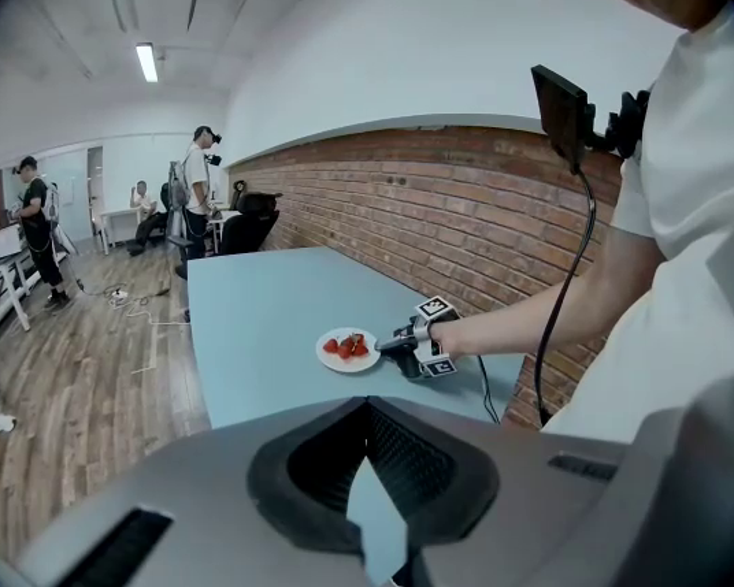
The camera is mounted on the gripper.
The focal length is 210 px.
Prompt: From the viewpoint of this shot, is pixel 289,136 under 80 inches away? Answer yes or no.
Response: yes

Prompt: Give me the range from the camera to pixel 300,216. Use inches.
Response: 58.2 inches

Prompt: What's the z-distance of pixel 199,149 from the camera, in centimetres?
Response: 126.3 centimetres

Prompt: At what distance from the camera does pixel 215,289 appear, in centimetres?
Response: 61.4 centimetres

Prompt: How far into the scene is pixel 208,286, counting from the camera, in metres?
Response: 0.622 metres

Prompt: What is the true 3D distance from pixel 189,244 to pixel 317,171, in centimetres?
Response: 96.5 centimetres

